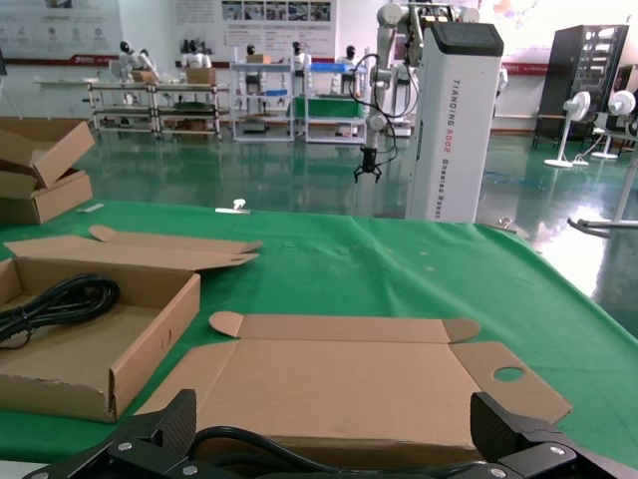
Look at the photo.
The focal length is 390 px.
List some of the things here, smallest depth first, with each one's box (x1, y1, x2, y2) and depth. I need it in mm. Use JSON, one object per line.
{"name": "open cardboard box", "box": [139, 312, 571, 468], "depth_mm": 320}
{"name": "open cardboard box", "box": [0, 226, 260, 422], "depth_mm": 371}
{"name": "coiled black cable", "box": [0, 273, 120, 348], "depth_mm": 444}
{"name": "open cardboard box", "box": [0, 118, 94, 224], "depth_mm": 703}
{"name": "white pedestal fan", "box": [543, 92, 590, 168], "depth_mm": 4048}
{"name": "black server rack", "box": [536, 25, 629, 140], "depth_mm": 4258}
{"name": "open cardboard box", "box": [246, 54, 271, 64], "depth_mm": 4908}
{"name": "blue plastic tray", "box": [311, 63, 352, 74], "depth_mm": 4930}
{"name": "open cardboard box", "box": [185, 68, 216, 85], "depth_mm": 5013}
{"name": "metal shelf rack", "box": [150, 84, 229, 140], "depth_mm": 5134}
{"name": "open cardboard box", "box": [132, 70, 159, 84], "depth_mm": 5357}
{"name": "metal shelf rack", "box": [87, 83, 157, 134], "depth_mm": 5664}

